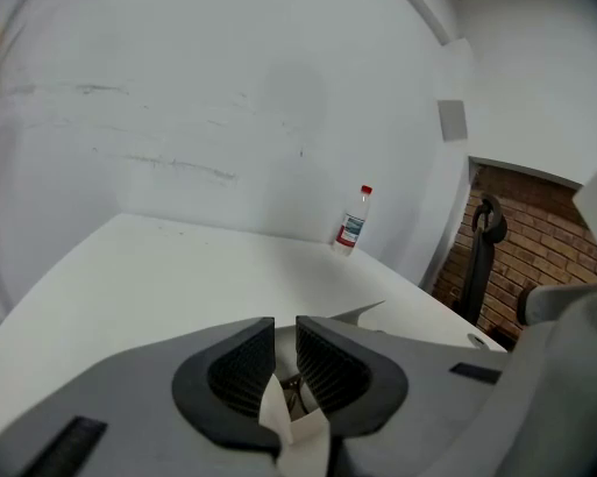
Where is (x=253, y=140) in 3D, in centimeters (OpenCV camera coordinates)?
(-11.5, -25.5, 40.3)

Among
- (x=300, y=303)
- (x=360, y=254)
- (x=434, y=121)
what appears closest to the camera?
(x=300, y=303)

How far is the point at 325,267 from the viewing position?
1.480ft

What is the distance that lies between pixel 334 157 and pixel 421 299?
1.645 feet

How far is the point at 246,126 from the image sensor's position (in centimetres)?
38.1

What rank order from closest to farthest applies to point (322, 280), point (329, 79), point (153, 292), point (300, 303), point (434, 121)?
point (153, 292) < point (300, 303) < point (322, 280) < point (329, 79) < point (434, 121)

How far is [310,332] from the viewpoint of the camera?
9.4 centimetres

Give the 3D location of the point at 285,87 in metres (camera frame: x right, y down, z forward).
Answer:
(-0.028, -0.408, 0.379)

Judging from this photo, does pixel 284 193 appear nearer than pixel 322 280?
No

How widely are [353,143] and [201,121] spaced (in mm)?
473

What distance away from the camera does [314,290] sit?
335mm

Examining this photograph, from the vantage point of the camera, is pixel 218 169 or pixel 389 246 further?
pixel 389 246

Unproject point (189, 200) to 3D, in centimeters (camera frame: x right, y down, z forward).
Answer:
(-27.5, -9.3, 38.7)

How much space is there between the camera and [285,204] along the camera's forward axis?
0.515 meters

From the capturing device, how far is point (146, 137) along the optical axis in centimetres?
28.3

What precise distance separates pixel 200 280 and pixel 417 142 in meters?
1.015

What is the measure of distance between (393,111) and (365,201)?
0.446m

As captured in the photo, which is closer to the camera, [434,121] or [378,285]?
[378,285]

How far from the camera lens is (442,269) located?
954 mm

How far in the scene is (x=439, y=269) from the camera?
97.4 centimetres

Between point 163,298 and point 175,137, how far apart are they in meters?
0.360

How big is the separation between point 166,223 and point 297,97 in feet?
1.588

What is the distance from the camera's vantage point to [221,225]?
17.72 inches
